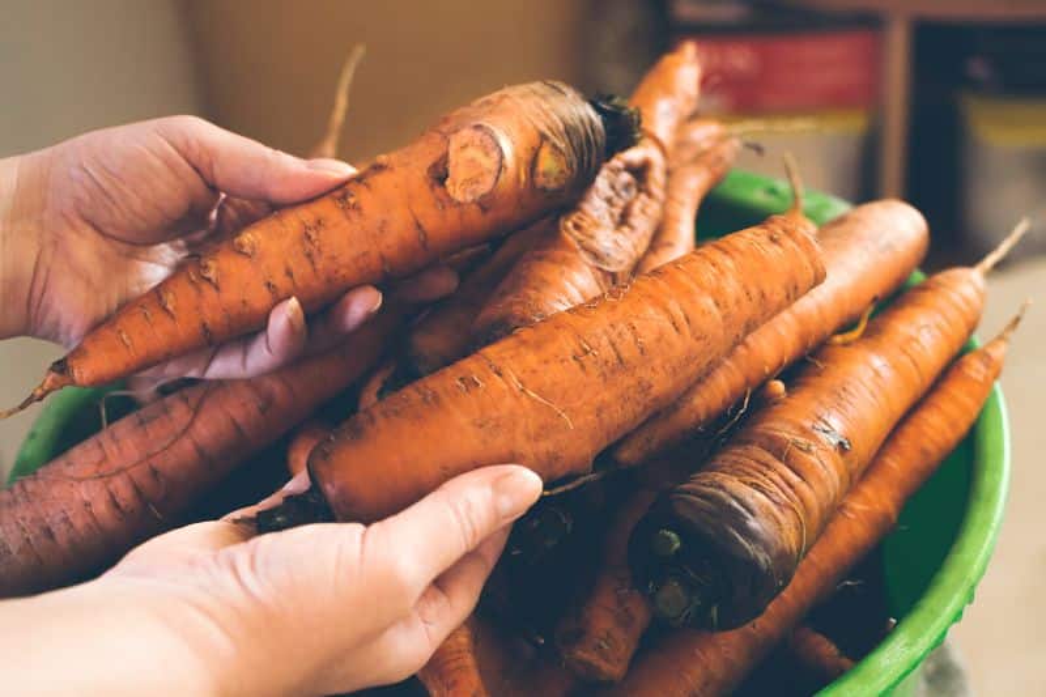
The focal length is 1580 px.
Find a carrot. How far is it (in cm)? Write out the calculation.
Location: (366, 228)
Edges: (21, 406), (628, 113)
Span in the image = √((628 − 21)² + (406 − 113)²) = 674 px
True span ≈ 22.5 cm
Depth = focal length × true span ÷ span in the image = 1580 × 22.5 ÷ 674 = 52.7 cm
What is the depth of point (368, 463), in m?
0.451
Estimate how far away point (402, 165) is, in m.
0.533
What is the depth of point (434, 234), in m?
0.532
